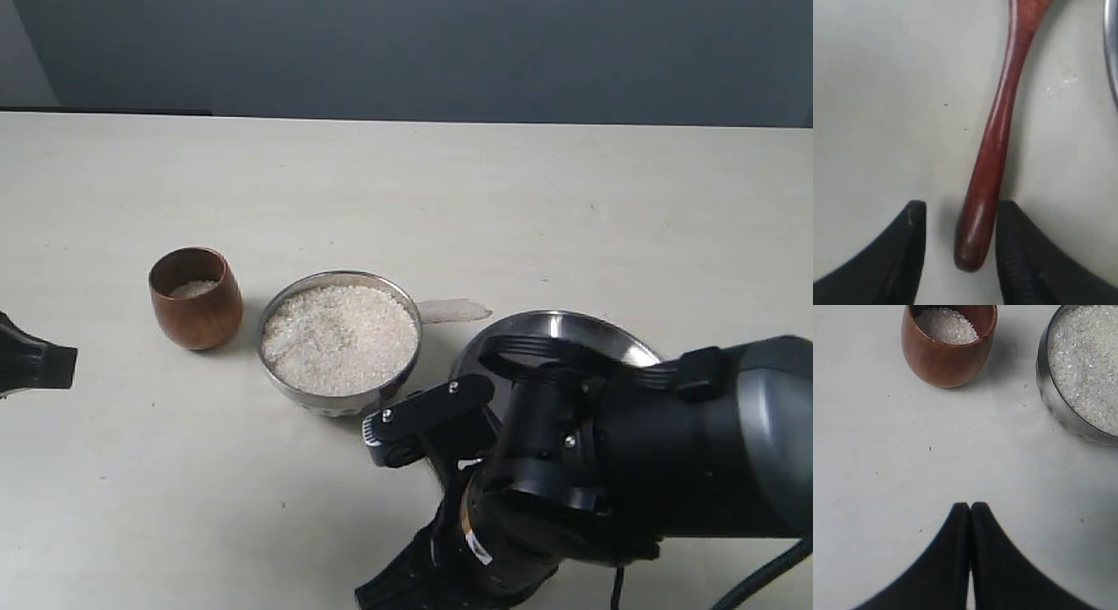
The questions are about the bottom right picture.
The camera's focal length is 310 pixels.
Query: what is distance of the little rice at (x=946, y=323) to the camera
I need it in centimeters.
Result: I'd say 27.1 cm.
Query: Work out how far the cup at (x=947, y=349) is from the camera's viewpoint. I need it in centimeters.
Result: Around 22.1 cm.
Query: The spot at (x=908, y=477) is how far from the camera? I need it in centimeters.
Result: I'd estimate 27.2 cm.
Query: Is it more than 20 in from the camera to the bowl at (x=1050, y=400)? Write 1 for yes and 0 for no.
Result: 0
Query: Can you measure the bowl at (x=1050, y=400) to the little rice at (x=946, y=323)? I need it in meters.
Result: Close to 0.112 m.
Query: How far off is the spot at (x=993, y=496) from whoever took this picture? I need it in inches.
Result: It's about 11.1 in away.
